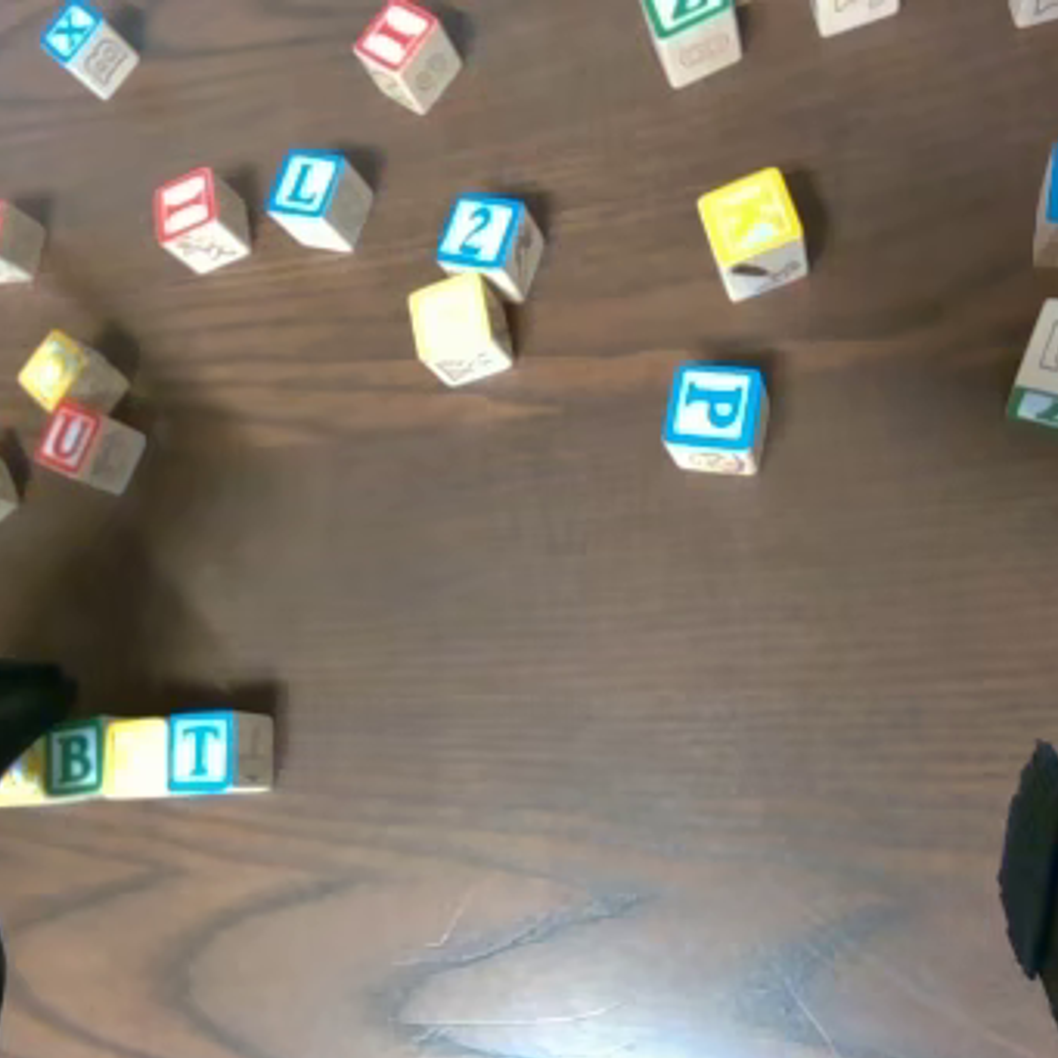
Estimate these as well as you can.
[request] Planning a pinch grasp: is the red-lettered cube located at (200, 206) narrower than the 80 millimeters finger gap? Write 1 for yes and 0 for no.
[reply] 1
